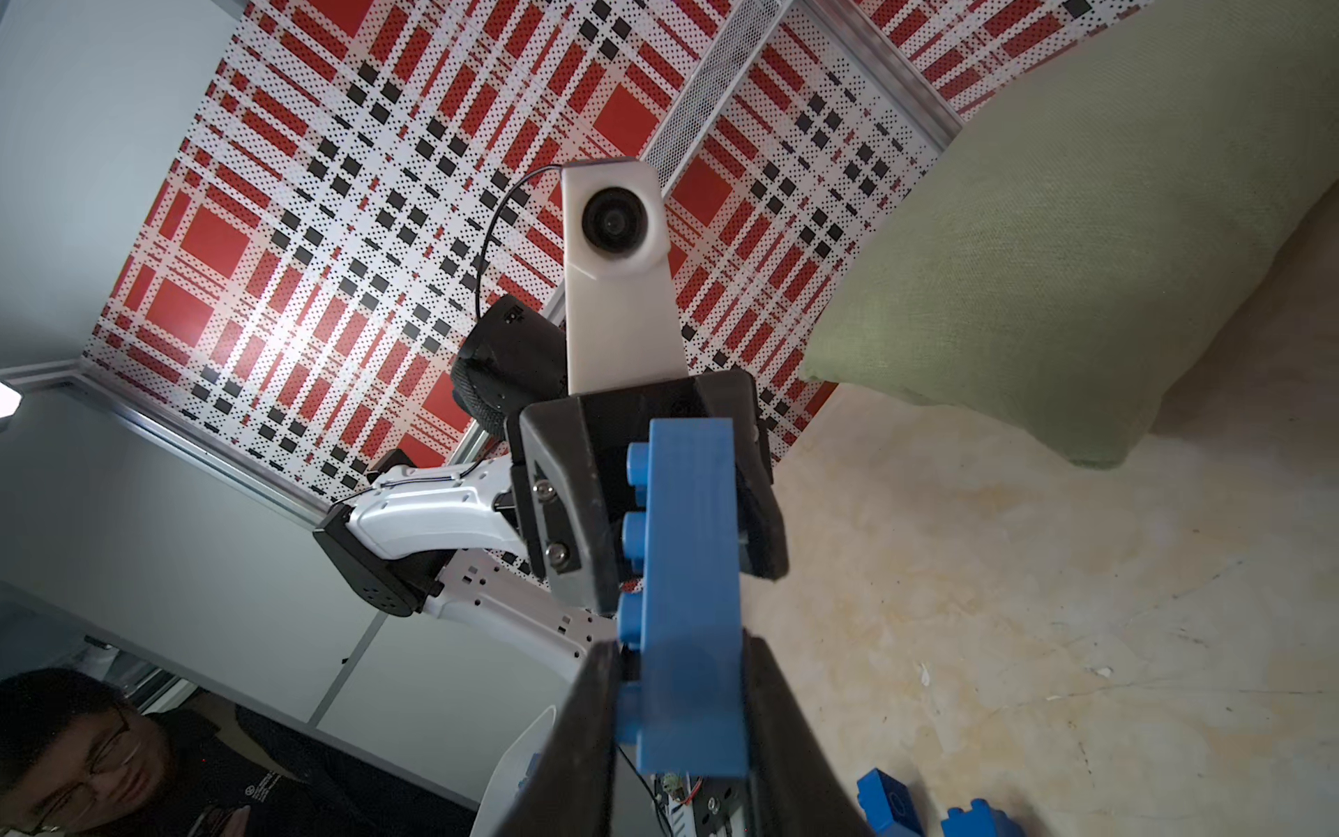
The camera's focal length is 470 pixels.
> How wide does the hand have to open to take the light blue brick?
2.6 cm
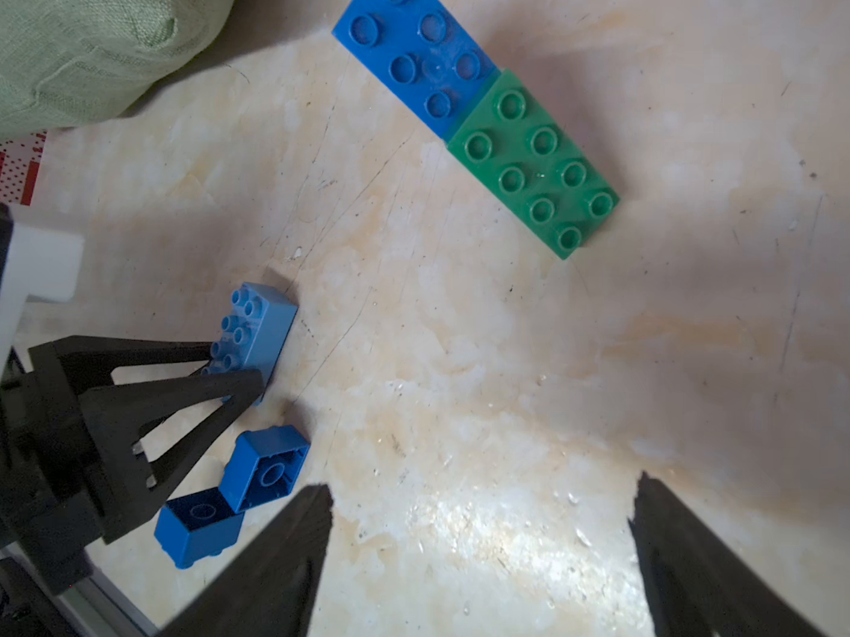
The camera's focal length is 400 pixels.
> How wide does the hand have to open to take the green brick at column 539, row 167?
3.2 cm
